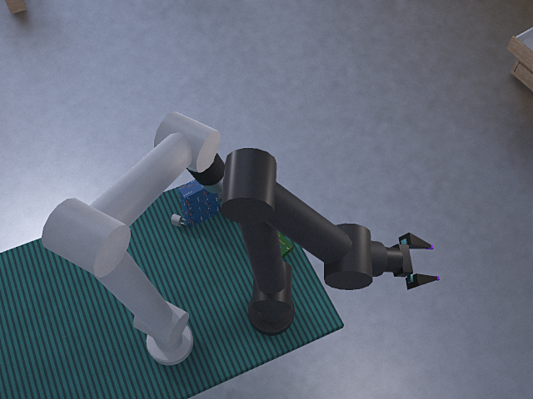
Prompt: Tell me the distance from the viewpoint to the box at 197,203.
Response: I'd say 1.66 m.

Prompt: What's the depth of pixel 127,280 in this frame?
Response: It's 1.05 m away.

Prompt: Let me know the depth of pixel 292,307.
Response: About 1.59 m.

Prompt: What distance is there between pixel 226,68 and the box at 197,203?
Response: Straight line: 1.63 m.

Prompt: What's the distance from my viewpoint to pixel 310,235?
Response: 1.10 m.

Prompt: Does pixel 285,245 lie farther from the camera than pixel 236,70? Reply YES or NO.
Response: NO

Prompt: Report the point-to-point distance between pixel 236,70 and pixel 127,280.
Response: About 2.24 m, straight-line.

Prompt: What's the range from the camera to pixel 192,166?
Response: Around 1.15 m.

